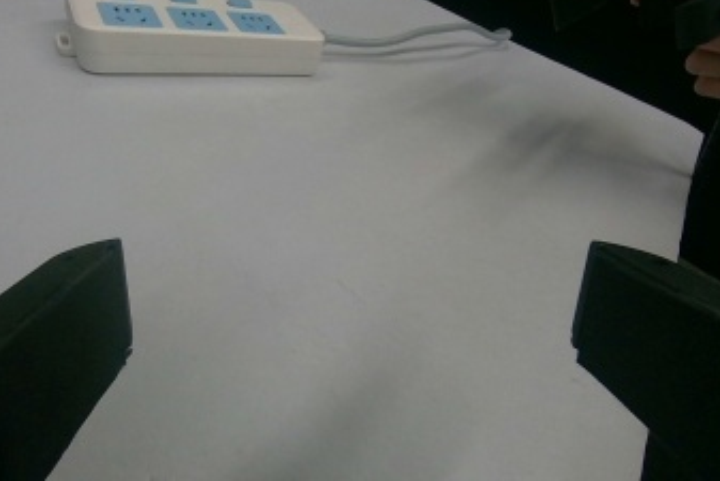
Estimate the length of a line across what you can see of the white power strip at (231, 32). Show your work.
Real size ≈ 16.7 cm
Edge pixels: (69, 27), (323, 35)
Apparent size = √((323 − 69)² + (35 − 27)²) = 254 px
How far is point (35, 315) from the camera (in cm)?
6.4
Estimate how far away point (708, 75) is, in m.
0.30
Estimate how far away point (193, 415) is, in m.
0.15
